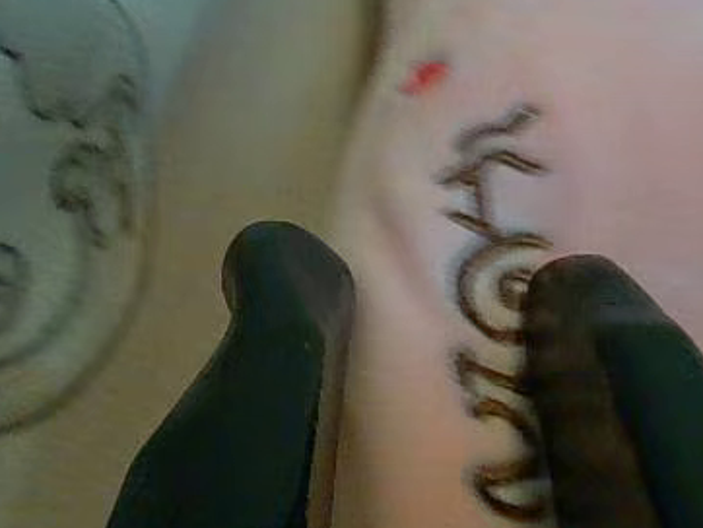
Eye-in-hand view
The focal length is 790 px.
1. 7.6 centimetres — is the point at (156, 43) closer than that to the camera?
No
2. Find which of the point at (393, 301) and the point at (68, 414) lies farther from the camera.
The point at (68, 414)
3. Work out how far the point at (68, 414) is from the point at (393, 301). Give it in centimetres. Say it as you would aloud.
Six centimetres
4. Which is at less depth: the point at (422, 354) or the point at (138, 70)?
The point at (422, 354)
5. Give the depth of the point at (606, 175) relative to the camera. Give it in centimetres. Say it as you would aloud.
Eleven centimetres
6. What's the range from the camera to the point at (437, 406) in centimetres? Say it as you would aloud.
Nine centimetres
